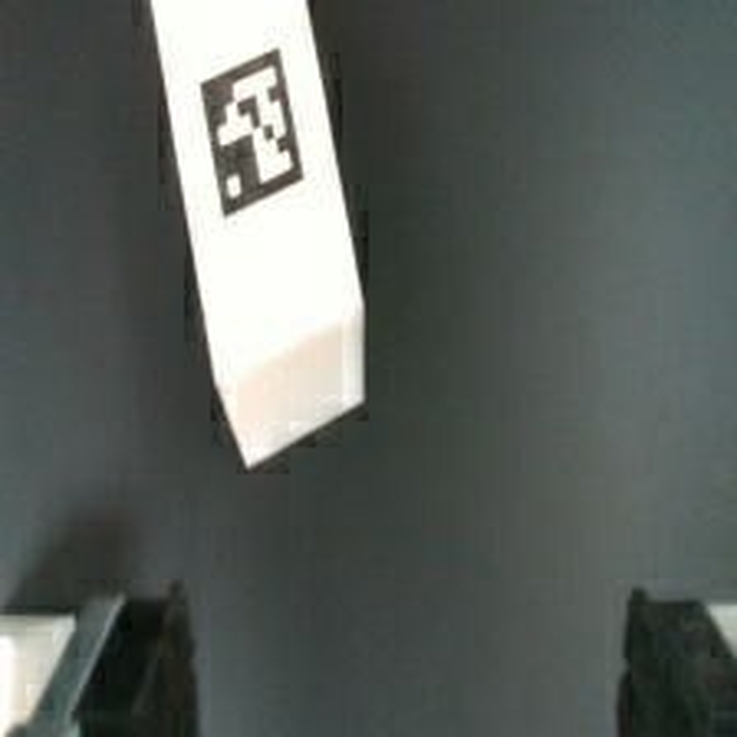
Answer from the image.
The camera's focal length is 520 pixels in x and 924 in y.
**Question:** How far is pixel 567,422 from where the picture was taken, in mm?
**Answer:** It's roughly 159 mm from the lens.

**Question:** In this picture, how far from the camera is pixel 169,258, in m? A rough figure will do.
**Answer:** About 0.15 m.

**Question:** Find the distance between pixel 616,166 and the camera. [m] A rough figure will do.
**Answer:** The camera is 0.17 m from pixel 616,166.

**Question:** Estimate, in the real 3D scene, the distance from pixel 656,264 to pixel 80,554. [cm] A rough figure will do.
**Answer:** Best guess: 18 cm.

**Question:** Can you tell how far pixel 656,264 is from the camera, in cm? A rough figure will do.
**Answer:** 17 cm or so.

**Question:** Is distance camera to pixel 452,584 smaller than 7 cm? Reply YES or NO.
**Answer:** NO

